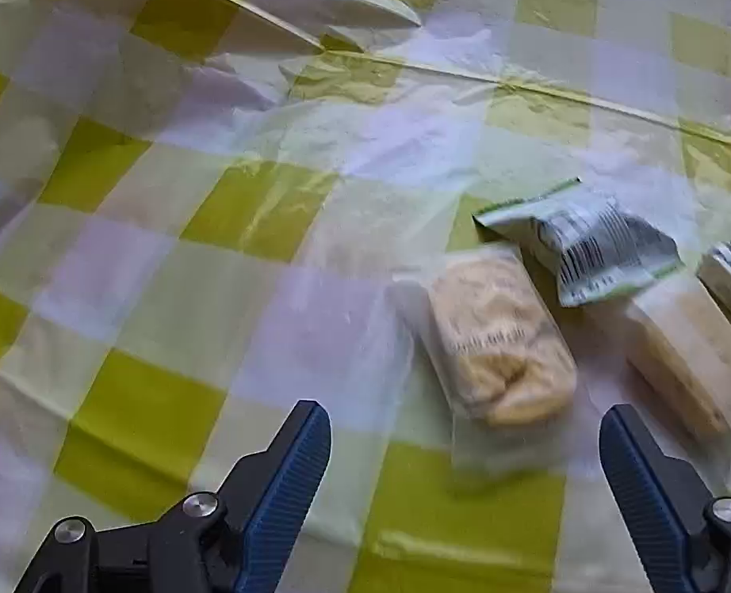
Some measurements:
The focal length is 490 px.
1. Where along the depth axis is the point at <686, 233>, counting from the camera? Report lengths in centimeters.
18.8cm
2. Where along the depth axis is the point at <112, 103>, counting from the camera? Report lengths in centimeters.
24.1cm
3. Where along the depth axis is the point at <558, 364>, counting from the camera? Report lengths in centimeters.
14.1cm
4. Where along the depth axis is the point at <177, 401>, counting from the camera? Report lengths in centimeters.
15.8cm
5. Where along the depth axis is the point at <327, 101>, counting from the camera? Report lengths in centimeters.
25.4cm
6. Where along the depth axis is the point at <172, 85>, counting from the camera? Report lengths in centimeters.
25.0cm
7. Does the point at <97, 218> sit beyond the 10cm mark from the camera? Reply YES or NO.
YES
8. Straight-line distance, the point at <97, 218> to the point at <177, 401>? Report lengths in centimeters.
11.2cm
